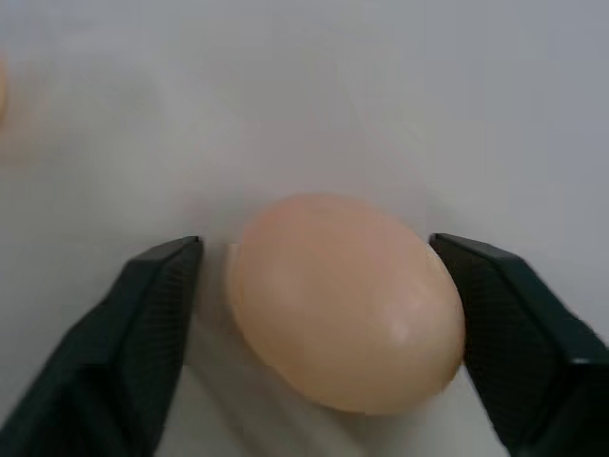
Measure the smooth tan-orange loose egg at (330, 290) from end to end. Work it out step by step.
True span ~ 5.0 cm
Endpoints: (250, 223), (445, 387)
Span in the image = sqrt((445 - 250)**2 + (387 - 223)**2) = 255 px
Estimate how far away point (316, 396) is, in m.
0.070
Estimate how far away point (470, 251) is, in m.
0.083
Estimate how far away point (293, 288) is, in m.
0.069
